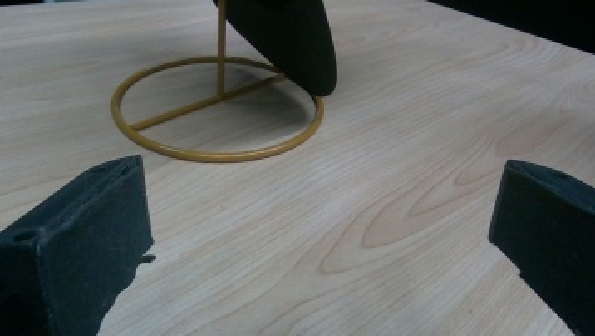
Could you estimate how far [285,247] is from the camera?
0.570 ft

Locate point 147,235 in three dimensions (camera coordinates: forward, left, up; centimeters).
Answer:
(8.7, 3.7, -1.6)

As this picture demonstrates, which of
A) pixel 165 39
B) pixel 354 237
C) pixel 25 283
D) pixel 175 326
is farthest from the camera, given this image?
pixel 165 39

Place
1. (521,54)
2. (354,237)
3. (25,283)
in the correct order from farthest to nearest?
(521,54) → (354,237) → (25,283)

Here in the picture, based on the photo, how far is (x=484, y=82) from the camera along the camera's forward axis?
36.9cm

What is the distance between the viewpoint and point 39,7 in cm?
40.8

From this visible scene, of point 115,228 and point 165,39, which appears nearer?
point 115,228

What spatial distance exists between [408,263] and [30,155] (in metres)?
0.217

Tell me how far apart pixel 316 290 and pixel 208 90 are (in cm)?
19.4

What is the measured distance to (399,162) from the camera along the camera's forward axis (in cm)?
24.1

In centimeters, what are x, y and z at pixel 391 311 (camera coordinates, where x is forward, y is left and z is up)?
(15.4, -3.9, -6.0)

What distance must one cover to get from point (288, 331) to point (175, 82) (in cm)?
22.8

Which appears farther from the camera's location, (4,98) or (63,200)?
(4,98)

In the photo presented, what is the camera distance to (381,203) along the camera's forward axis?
206 millimetres

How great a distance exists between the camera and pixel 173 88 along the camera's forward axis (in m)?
0.287

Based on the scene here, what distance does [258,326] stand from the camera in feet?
0.464

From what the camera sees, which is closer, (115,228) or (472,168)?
(115,228)

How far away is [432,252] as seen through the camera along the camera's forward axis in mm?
183

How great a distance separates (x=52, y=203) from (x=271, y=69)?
288 mm

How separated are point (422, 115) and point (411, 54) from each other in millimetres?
148

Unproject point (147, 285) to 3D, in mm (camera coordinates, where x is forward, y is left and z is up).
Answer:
(149, 63, -49)

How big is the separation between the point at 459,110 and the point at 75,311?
316 millimetres

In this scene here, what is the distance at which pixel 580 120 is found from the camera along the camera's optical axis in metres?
0.324
